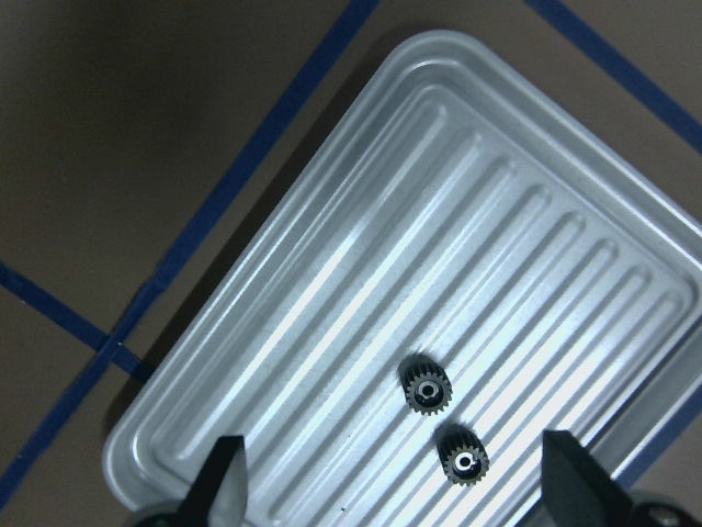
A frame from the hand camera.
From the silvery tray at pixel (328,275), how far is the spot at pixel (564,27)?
About 14.7 centimetres apart.
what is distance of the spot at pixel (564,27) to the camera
Maybe 21.7 centimetres.
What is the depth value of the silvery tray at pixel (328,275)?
Around 23.2 centimetres.
